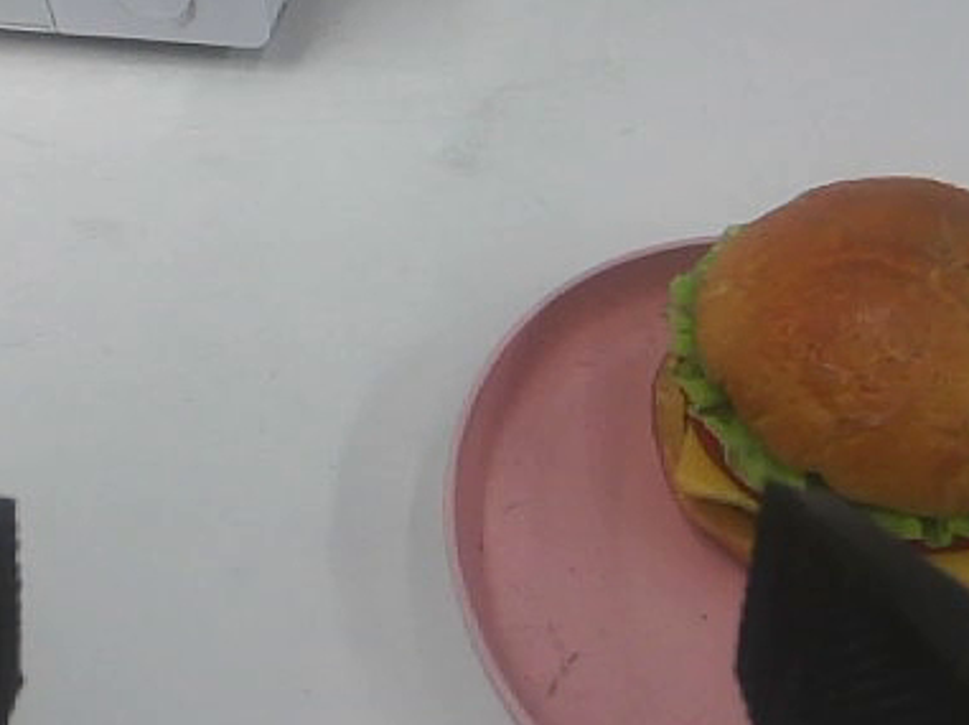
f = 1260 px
left or right from the gripper to the pink plate seen at (573, 571): right
lateral correction for the burger seen at (896, 344): right
fingertip approach distance the pink plate seen at (573, 571): 222mm
gripper advance to level with the burger seen at (896, 344): 189mm
